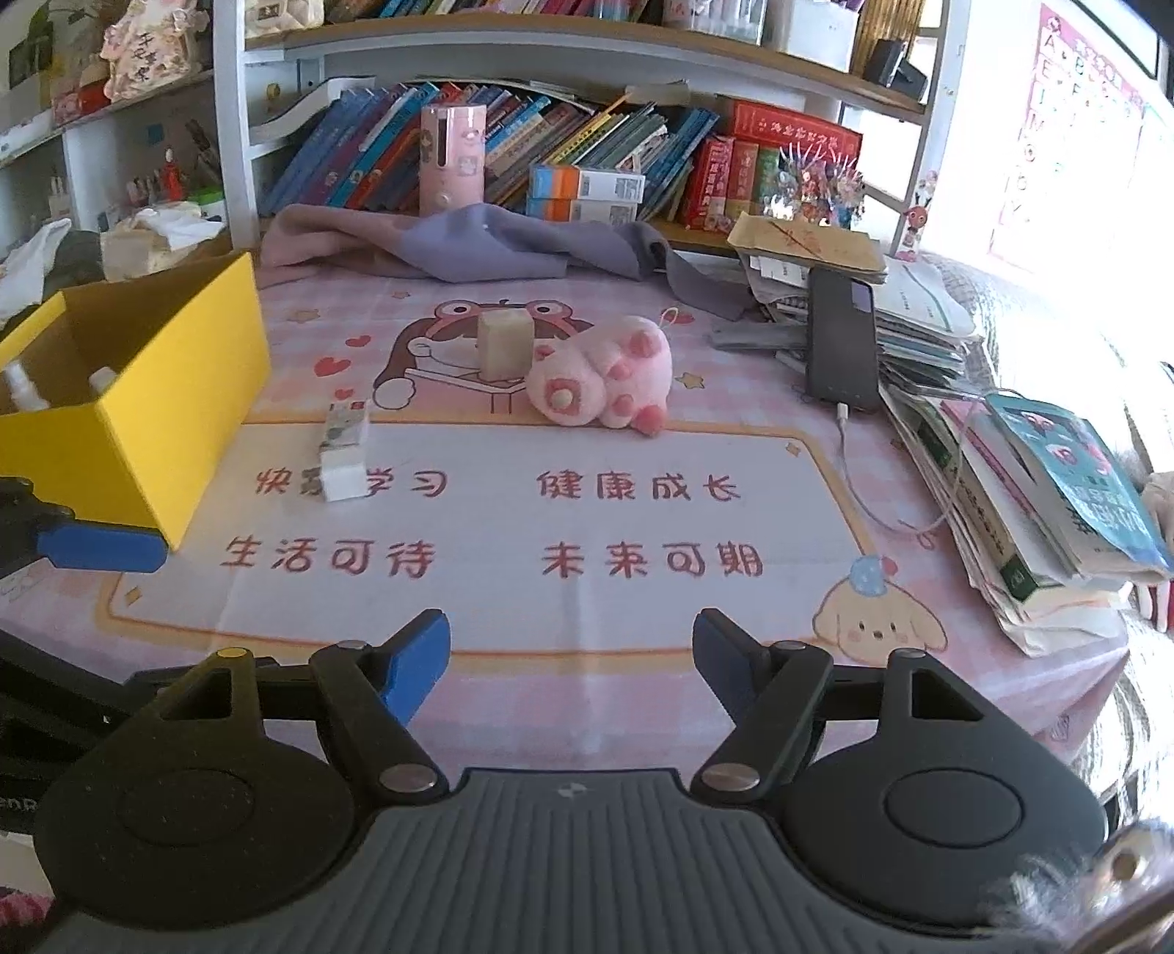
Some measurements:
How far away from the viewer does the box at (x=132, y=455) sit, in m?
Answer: 0.235 metres
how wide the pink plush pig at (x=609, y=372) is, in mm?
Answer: 71 millimetres
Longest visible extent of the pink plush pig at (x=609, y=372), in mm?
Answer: 101 millimetres
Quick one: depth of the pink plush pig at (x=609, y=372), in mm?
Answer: 374 millimetres
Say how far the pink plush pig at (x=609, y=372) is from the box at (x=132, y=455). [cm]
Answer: 31.2 centimetres
